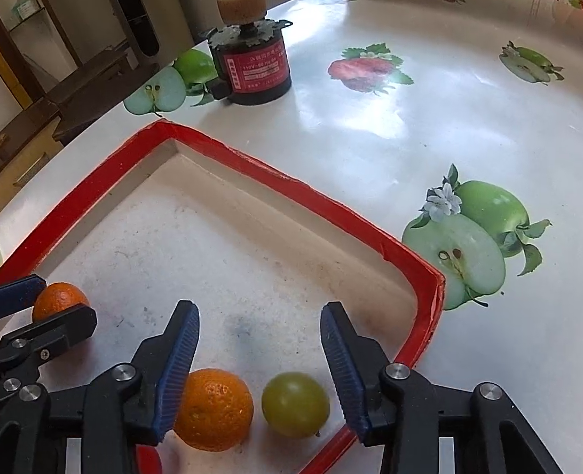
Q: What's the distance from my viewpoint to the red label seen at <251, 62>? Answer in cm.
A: 21.2 centimetres
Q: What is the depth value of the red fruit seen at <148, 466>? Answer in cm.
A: 10.0 centimetres
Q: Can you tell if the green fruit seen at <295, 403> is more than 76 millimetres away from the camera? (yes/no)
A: yes
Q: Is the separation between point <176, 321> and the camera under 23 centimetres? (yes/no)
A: yes
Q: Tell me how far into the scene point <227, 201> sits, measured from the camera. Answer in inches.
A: 7.5 inches
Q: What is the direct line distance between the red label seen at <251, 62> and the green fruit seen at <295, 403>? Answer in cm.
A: 21.5 centimetres
